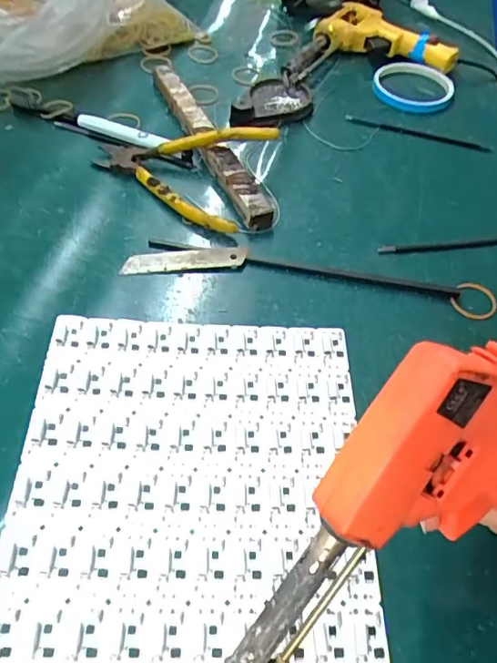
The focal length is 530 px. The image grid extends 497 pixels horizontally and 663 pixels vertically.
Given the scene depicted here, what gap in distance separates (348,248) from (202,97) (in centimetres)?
22.7

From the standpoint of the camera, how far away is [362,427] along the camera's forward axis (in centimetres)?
21.2

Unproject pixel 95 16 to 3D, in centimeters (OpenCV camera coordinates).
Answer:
(-13.0, -26.7, 45.0)

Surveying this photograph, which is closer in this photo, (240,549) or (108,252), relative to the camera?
(240,549)

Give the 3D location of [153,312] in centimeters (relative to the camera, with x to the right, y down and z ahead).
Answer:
(-6.7, -1.3, 37.2)

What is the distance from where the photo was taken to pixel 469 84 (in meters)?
0.588

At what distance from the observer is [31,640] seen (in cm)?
25.1

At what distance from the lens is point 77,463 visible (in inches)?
11.93

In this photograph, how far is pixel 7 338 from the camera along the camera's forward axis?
352 millimetres

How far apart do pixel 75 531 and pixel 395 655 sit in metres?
0.174

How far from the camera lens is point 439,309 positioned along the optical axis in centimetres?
39.3

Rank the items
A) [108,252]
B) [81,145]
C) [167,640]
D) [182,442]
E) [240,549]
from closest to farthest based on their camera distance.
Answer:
[167,640] → [240,549] → [182,442] → [108,252] → [81,145]

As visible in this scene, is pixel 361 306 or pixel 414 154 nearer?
pixel 361 306

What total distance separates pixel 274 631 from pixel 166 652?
2.90 inches

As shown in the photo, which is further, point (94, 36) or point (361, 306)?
point (94, 36)

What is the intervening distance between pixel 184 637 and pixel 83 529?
0.075 metres

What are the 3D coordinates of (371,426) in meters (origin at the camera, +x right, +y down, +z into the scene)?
(0.048, 0.037, 0.208)

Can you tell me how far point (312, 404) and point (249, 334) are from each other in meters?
0.066

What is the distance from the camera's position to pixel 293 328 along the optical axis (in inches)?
14.63

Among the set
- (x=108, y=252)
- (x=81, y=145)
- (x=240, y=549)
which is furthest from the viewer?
(x=81, y=145)

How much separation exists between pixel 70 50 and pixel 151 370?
0.309 meters

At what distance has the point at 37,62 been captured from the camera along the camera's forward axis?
1.531 ft

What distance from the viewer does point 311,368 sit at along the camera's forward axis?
355 millimetres
